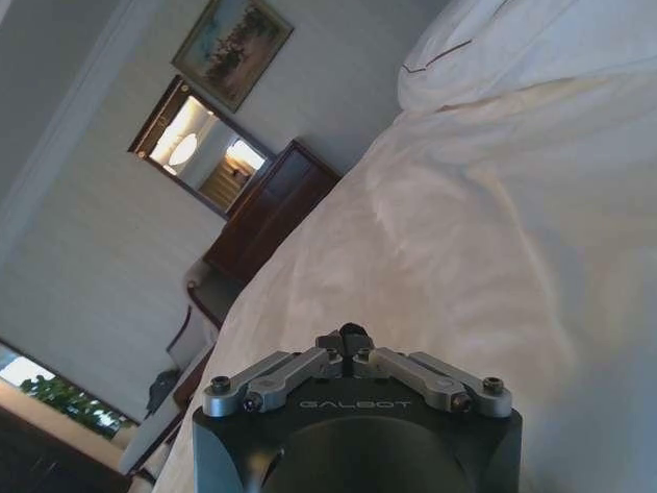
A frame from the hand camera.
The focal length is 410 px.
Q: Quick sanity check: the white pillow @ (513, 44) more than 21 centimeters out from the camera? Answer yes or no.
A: yes
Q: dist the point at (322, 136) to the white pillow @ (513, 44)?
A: Around 292 centimeters, point to point.
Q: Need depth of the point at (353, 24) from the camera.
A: About 311 centimeters.
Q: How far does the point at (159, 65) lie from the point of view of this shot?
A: The camera is 317 centimeters from the point at (159, 65).
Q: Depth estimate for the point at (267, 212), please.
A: Roughly 305 centimeters from the viewpoint.
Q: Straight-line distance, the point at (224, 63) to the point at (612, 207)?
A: Around 337 centimeters, point to point.
